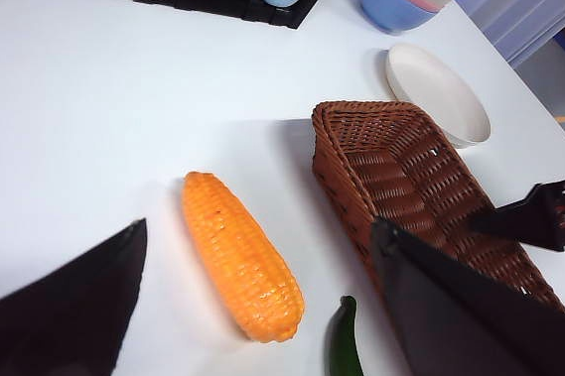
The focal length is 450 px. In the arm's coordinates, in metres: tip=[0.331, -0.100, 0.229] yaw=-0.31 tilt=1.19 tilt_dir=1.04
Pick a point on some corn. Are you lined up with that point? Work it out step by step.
Corn: pixel (259, 291)
Where the gripper would land if lowered vertically: below the picture
Error right in the picture ~ 0.078 m
Error up in the picture ~ 0.073 m
Picture right, in the arm's axes = (cos(yaw), sin(yaw)) = (cos(-0.31), sin(-0.31)) = (0.952, -0.305)
Picture up, in the arm's axes = (-sin(yaw), cos(yaw)) = (0.305, 0.952)
Move = error right * picture right + error up * picture up = 0.078 * (0.952, -0.305) + 0.073 * (0.305, 0.952) = (0.097, 0.046) m
Target = tip + move = (0.331, -0.100) + (0.097, 0.046) = (0.428, -0.054) m
Distance to move = sqrt(0.097**2 + 0.046**2) = 0.107 m
Lined up (within 0.02 m)? 0.107 >= 0.02, so no
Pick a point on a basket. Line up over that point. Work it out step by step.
Basket: pixel (385, 162)
Where the gripper would land if lowered vertically: below the picture
Error right in the picture ~ 0.262 m
Error up in the picture ~ 0.289 m
Picture right, in the arm's axes = (cos(yaw), sin(yaw)) = (cos(-0.31), sin(-0.31)) = (0.952, -0.305)
Picture up, in the arm's axes = (-sin(yaw), cos(yaw)) = (0.305, 0.952)
Move = error right * picture right + error up * picture up = 0.262 * (0.952, -0.305) + 0.289 * (0.305, 0.952) = (0.338, 0.195) m
Target = tip + move = (0.331, -0.100) + (0.338, 0.195) = (0.669, 0.095) m
Distance to move = sqrt(0.338**2 + 0.195**2) = 0.390 m
Lined up already (within 0.02 m)? 0.390 >= 0.02, so no
